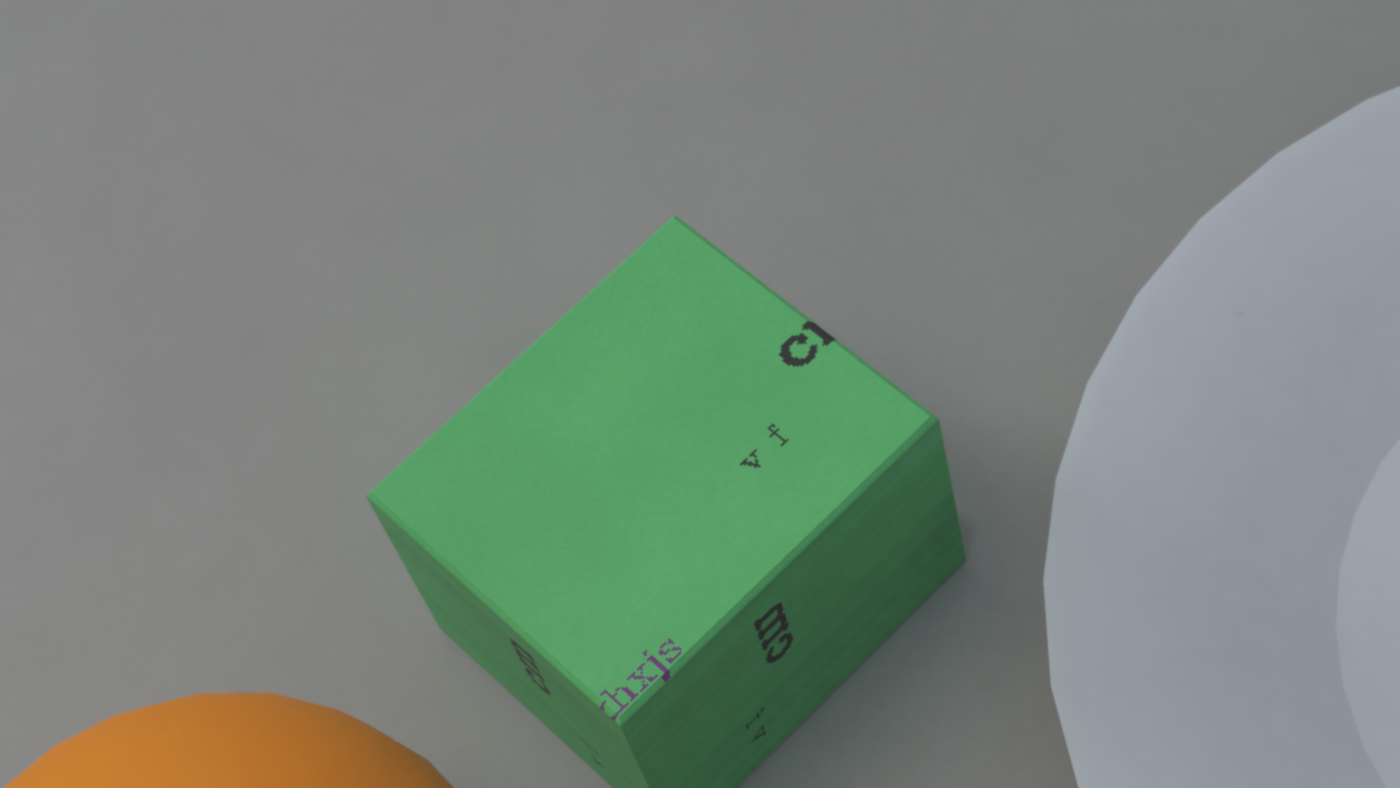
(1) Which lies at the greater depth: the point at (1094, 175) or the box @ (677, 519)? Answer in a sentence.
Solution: The point at (1094, 175) is further away.
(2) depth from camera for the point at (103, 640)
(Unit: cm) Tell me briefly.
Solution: About 45.8cm.
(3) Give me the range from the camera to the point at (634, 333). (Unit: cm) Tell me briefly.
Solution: Estimated at 41.7cm.
